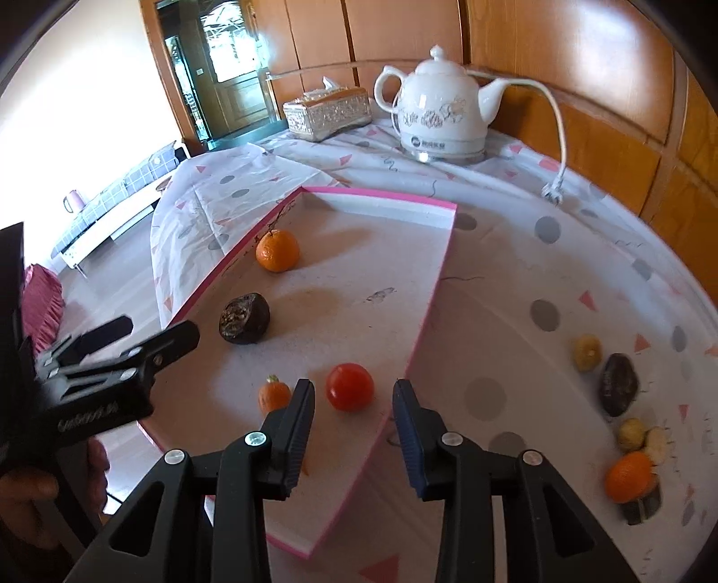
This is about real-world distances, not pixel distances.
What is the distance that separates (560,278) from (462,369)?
14.9cm

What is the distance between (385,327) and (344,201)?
0.552 feet

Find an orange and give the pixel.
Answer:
[628,476]

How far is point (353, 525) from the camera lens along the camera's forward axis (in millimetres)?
127

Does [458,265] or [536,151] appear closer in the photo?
[458,265]

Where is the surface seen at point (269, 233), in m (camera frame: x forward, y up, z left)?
(0.240, 0.073, 0.076)

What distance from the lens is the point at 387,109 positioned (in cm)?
39.6

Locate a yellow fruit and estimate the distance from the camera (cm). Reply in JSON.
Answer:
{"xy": [587, 353], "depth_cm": 15.1}

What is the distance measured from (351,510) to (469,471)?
0.107 metres

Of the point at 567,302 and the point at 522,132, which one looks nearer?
the point at 567,302

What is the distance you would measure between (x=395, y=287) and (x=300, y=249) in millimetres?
109

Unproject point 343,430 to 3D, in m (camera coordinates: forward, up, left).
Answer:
(0.162, -0.073, 0.006)

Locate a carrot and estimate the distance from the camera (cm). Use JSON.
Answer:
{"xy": [274, 395], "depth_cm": 16.1}

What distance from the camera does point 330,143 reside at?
1.582 ft

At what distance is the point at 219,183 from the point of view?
0.458 m

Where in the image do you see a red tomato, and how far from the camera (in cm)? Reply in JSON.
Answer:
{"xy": [350, 387], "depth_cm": 15.6}

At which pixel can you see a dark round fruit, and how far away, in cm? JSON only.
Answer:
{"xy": [245, 319], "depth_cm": 19.7}

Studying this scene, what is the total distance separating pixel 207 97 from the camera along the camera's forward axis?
8.618 ft

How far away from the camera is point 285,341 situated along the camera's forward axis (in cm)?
20.9

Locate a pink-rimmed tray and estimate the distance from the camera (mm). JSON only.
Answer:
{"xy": [431, 287], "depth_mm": 221}

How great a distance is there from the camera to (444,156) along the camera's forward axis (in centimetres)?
36.2

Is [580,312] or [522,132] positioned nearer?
[580,312]

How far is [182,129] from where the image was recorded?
1.692 metres
